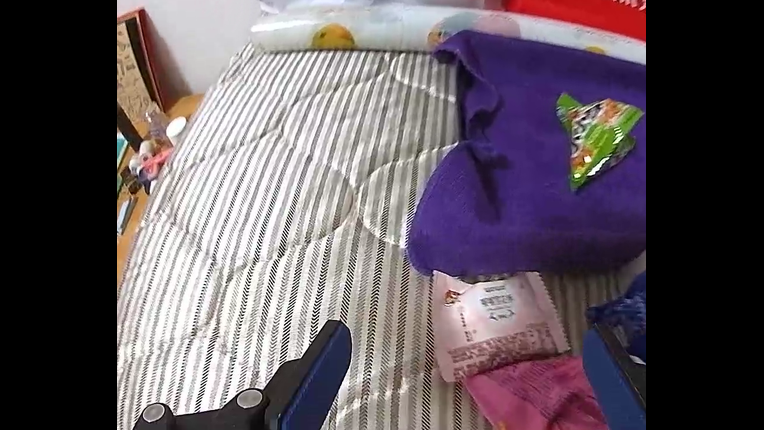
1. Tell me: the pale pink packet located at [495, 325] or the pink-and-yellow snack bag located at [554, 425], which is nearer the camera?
The pink-and-yellow snack bag
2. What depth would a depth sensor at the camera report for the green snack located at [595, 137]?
Approx. 20.6 cm
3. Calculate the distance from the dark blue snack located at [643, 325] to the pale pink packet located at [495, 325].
Approx. 7.6 cm
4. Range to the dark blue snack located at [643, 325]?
Approx. 13.8 cm
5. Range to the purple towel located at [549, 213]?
Approx. 21.7 cm
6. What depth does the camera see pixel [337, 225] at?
Approx. 22.9 cm
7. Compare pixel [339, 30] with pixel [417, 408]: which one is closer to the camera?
Pixel [417, 408]
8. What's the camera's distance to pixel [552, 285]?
Approx. 19.4 cm
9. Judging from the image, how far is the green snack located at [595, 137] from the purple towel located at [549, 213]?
Approx. 6.2 cm
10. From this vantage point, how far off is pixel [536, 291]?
Approx. 18.6 cm
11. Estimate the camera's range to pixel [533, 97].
Approx. 28.0 cm
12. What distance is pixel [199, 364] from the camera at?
Approx. 18.3 cm
